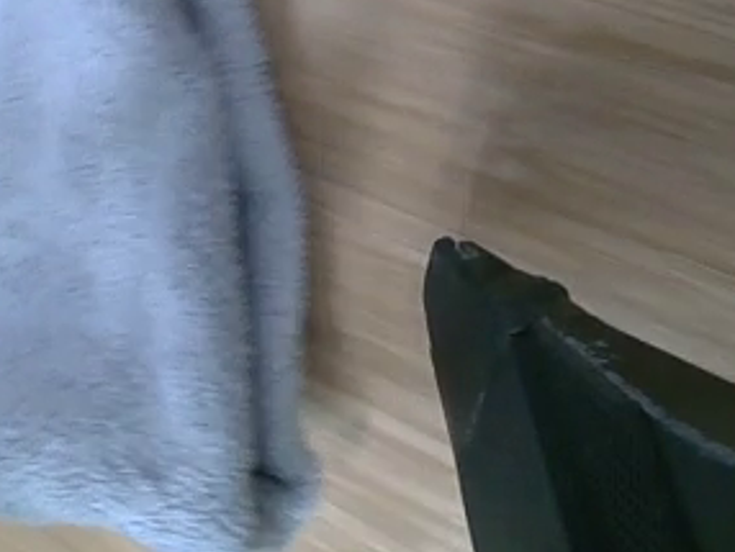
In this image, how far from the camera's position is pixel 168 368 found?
0.174 meters

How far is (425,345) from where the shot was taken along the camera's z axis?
0.175 meters

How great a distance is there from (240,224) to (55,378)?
0.168 ft

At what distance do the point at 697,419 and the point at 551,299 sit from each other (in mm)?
35

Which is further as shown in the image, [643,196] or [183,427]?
[183,427]

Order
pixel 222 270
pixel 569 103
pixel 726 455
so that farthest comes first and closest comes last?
1. pixel 222 270
2. pixel 569 103
3. pixel 726 455

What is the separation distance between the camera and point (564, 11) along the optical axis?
0.139 m

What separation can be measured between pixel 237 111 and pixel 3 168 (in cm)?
4.9

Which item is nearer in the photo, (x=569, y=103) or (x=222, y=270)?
(x=569, y=103)

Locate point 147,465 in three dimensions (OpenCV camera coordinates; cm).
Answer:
(-4.0, 3.4, 18.2)

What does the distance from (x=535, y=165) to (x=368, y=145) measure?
0.027 meters

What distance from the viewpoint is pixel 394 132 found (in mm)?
159

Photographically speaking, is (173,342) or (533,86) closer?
(533,86)

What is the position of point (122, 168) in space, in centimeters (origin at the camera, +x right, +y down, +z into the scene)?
(-4.1, -1.8, 16.5)

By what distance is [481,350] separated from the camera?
5.12 inches

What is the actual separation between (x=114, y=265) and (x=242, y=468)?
0.135 feet

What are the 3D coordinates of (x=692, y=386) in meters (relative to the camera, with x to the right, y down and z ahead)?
(0.029, 0.010, 0.098)

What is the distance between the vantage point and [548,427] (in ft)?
0.354

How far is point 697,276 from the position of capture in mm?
149

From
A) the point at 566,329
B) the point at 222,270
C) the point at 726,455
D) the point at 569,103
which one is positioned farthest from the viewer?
the point at 222,270

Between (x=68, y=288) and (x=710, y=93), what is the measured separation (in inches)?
4.40

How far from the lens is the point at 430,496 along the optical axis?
0.189 meters

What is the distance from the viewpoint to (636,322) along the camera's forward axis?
0.512 ft
